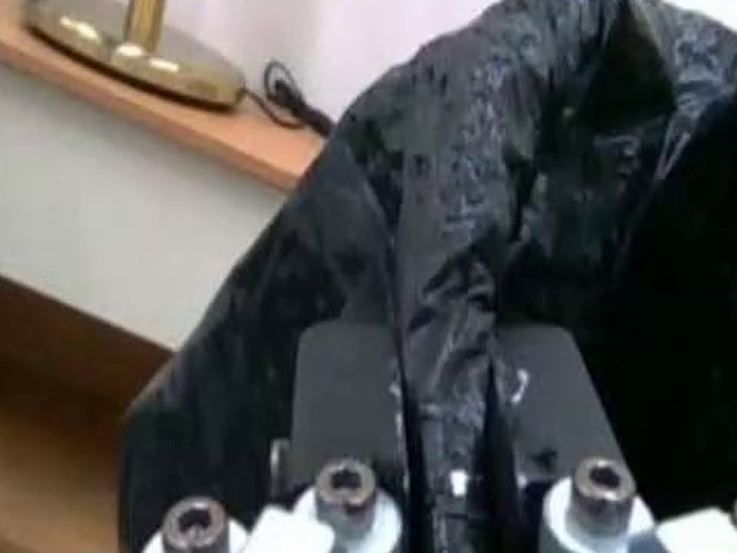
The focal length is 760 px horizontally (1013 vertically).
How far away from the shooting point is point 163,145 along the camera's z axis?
67.2 cm

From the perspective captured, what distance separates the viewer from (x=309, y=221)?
0.141 metres

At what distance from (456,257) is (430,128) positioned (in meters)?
0.024

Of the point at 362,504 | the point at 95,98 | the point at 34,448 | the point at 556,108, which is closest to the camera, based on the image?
the point at 362,504

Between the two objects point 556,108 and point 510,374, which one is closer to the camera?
point 510,374

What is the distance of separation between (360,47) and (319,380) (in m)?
0.908

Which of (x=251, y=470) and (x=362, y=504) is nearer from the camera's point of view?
(x=362, y=504)

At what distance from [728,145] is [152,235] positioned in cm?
58.1

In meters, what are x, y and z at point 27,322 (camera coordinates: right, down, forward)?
(-0.465, 0.047, 1.016)

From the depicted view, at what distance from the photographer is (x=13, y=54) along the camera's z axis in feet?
2.136

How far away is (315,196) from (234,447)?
0.132 feet

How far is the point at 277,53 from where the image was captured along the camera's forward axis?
38.86 inches

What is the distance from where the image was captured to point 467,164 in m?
0.127

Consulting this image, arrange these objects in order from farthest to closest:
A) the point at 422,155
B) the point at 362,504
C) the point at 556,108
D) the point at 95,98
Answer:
1. the point at 95,98
2. the point at 556,108
3. the point at 422,155
4. the point at 362,504

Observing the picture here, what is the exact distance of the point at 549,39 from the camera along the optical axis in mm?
153

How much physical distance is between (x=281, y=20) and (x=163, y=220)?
1.217ft

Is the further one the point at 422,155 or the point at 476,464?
the point at 422,155

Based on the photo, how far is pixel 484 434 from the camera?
0.105 m

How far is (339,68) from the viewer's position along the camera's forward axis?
3.249 feet

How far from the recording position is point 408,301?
117mm

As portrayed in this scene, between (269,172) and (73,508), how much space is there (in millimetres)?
388

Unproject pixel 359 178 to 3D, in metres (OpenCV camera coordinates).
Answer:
(-0.002, -0.013, 0.138)

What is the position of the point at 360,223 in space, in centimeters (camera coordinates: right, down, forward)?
(-0.1, -0.7, 13.6)
